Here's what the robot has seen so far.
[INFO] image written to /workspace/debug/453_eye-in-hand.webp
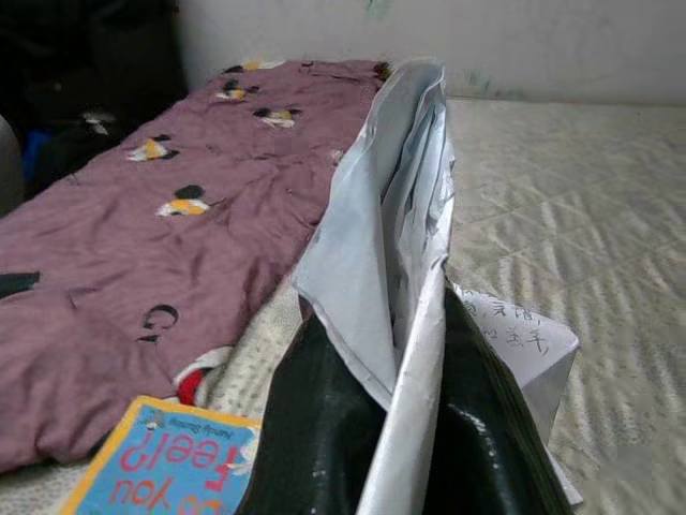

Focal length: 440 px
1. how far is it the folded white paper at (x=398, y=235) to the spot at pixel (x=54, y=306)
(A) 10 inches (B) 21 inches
(B) 21 inches
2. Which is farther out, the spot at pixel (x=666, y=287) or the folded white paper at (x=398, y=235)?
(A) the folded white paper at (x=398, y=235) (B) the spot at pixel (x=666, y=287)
(B) the spot at pixel (x=666, y=287)
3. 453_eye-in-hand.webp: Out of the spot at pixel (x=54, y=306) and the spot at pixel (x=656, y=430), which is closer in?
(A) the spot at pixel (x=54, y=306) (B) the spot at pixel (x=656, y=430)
(B) the spot at pixel (x=656, y=430)
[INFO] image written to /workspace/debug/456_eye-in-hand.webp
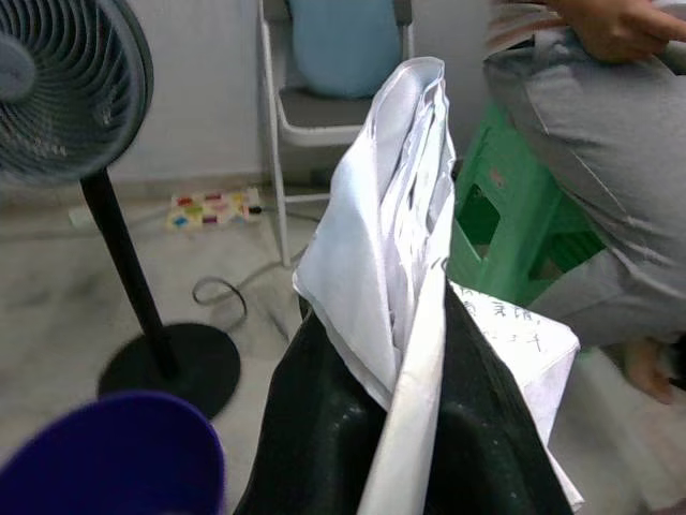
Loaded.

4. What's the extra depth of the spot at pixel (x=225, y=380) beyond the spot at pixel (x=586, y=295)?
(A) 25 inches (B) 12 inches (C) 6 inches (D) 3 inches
(B) 12 inches
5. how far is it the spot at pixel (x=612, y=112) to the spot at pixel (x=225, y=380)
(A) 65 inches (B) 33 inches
(B) 33 inches
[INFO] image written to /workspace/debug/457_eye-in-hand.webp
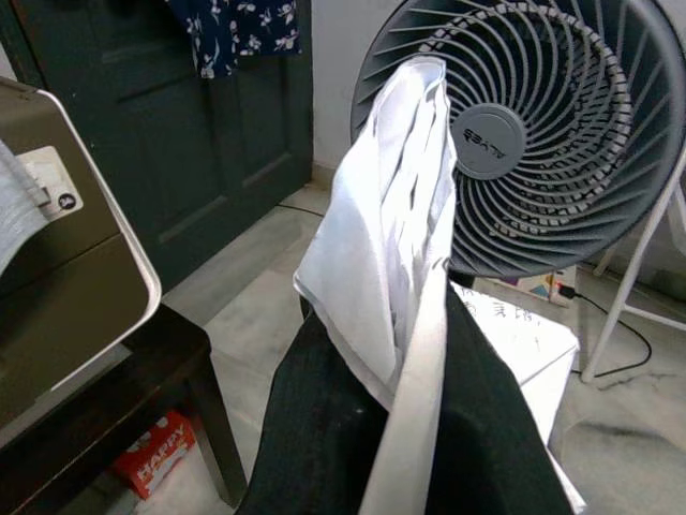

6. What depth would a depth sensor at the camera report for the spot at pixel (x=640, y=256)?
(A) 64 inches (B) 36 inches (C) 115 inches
(B) 36 inches
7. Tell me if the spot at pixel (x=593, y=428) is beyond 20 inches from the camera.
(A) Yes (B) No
(A) Yes
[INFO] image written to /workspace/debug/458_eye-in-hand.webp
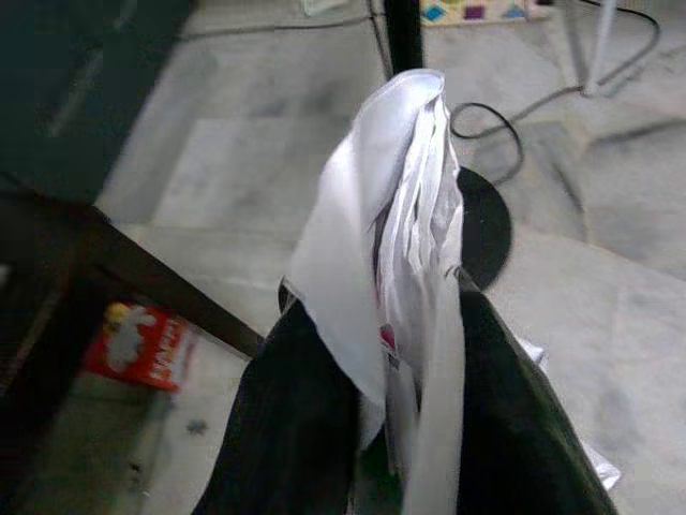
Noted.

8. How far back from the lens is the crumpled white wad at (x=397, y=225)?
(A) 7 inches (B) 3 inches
(B) 3 inches
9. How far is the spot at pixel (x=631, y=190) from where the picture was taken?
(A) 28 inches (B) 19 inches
(A) 28 inches
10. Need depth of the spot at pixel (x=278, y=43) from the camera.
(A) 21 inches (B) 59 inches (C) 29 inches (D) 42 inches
(D) 42 inches
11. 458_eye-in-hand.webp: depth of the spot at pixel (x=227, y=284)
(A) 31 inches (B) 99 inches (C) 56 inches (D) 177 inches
(A) 31 inches
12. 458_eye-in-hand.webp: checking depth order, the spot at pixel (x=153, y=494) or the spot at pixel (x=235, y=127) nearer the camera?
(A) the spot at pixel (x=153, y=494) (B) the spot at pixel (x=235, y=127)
(A) the spot at pixel (x=153, y=494)
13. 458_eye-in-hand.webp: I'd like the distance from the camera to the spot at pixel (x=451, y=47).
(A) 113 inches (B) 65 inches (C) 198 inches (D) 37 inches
(D) 37 inches
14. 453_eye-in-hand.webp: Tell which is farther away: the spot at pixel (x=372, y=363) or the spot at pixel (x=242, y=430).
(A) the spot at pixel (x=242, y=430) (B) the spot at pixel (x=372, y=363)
(A) the spot at pixel (x=242, y=430)
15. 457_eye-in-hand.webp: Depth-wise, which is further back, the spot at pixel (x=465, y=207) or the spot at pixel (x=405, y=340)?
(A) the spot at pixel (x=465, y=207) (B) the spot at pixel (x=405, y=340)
(A) the spot at pixel (x=465, y=207)
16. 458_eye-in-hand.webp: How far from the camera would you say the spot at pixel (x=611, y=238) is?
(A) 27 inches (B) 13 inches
(A) 27 inches
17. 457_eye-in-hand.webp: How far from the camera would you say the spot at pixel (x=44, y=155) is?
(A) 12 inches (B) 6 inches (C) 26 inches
(A) 12 inches
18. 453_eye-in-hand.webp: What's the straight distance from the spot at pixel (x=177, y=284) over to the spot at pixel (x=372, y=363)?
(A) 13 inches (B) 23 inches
(B) 23 inches
